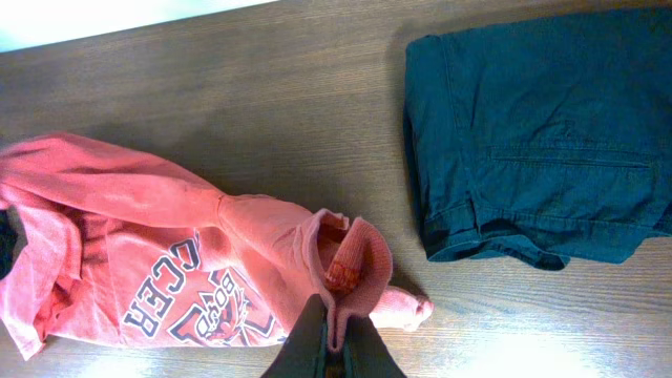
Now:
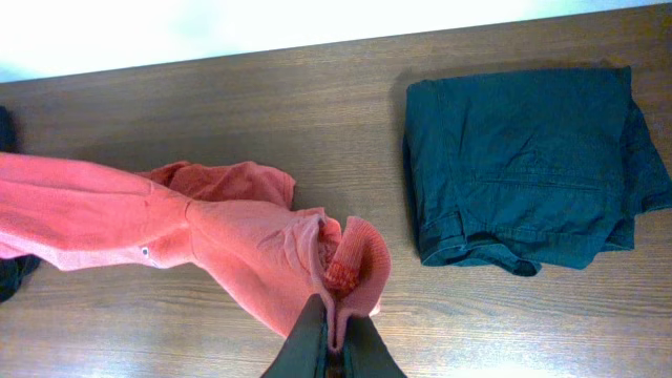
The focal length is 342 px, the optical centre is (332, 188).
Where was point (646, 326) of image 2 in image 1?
out of view
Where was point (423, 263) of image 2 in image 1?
[430, 258]
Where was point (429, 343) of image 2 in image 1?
[437, 345]
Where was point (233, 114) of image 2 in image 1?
[206, 88]
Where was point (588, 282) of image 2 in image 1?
[624, 274]
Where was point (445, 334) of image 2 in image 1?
[455, 335]
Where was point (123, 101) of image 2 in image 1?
[82, 78]
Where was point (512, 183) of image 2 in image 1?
[537, 161]
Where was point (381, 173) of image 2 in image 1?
[379, 152]
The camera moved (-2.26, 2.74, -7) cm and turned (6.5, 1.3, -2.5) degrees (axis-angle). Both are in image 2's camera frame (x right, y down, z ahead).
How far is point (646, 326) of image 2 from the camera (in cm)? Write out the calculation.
Same point in image 1: out of view, so can't triangulate
Depth by eye ≈ 40.2 cm
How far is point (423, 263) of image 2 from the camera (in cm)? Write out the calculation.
Same point in image 1: (430, 258)
Lens distortion: small
With the camera's turn undone = (430, 258) rotated by (-6.5, -1.3, 2.5) degrees = (420, 303)
Shift in y = 303 − 263 = 40 px
Pixels from centre = 303 − 188 = 115 px
Depth = (focal length × move down − pixels from centre × move ahead) / shift = (342 × 2.74 − 115 × (-7)) / 40 = (937.08 − (-805)) / 40 = 1742.08 / 40 = 43.6 cm
